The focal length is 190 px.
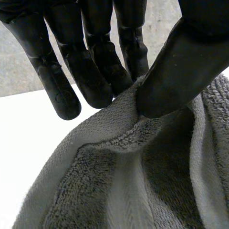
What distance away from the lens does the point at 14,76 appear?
0.593m

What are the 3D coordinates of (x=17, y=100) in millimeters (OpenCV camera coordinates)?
(-274, -38, 540)

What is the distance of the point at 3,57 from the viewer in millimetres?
568

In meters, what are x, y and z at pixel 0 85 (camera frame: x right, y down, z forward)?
(-0.352, -0.090, 0.591)

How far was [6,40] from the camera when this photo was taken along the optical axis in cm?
55.4

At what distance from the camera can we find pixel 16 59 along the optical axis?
1.897 feet

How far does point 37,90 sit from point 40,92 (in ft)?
0.111

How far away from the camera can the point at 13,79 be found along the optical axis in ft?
1.953

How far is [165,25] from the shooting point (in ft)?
2.185

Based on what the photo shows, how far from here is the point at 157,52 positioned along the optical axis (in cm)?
69.3

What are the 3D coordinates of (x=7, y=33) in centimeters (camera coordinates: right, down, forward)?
(-30.5, -23.3, 54.9)

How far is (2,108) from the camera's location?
0.494 metres

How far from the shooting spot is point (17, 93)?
2.008 feet
